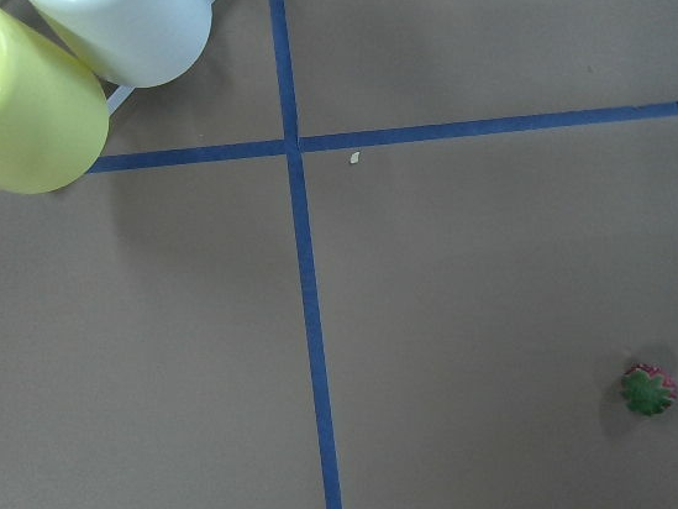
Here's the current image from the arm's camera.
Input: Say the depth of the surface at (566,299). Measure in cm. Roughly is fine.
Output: 38cm from the camera.
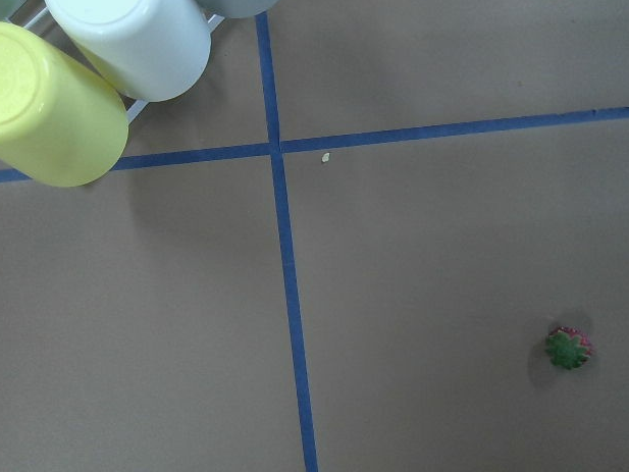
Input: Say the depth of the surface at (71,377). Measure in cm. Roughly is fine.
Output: 36cm from the camera.
